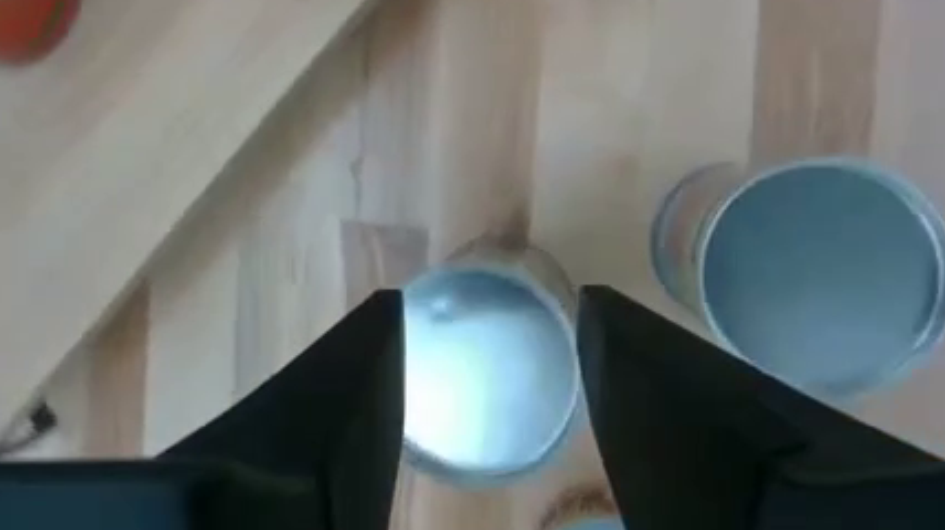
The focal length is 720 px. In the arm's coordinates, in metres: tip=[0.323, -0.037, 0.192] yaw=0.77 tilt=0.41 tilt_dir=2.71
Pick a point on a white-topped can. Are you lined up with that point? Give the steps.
White-topped can: pixel (482, 385)
Where the gripper would land: (515, 269)
Error right in the picture ≈ -0.010 m
Error up in the picture ≈ -0.035 m
Picture right, in the arm's axes = (cos(yaw), sin(yaw)) = (cos(0.77), sin(0.77)) = (0.718, 0.696)
Picture up, in the arm's axes = (-sin(yaw), cos(yaw)) = (-0.696, 0.718)
Move = error right × picture right + error up × picture up = -0.010 × (0.718, 0.696) + (-0.035) × (-0.696, 0.718) = (0.017, -0.032) m
Target = tip + move = (0.323, -0.037) + (0.017, -0.032) = (0.340, -0.069) m
Length of the move = √(0.017² + (-0.032)²) = 0.036 m
Lined up (within 0.02 m)? 0.036 ≥ 0.02, so no
